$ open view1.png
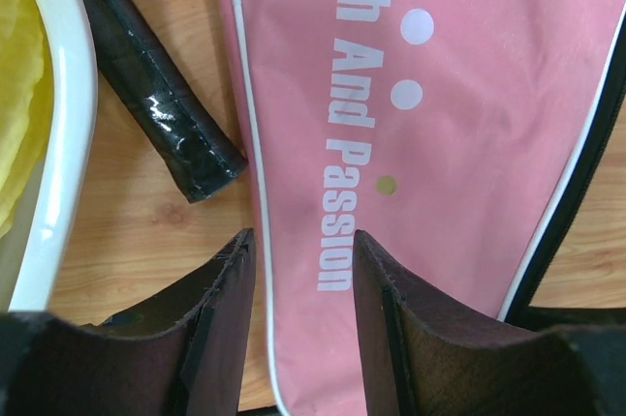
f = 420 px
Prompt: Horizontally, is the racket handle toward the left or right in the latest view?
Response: left

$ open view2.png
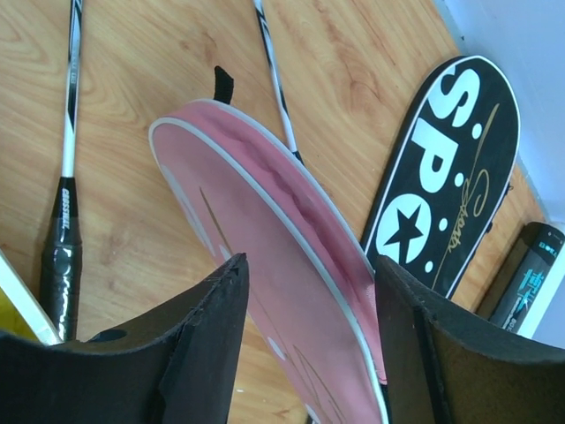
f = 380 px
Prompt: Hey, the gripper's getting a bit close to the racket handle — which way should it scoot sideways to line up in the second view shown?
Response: left

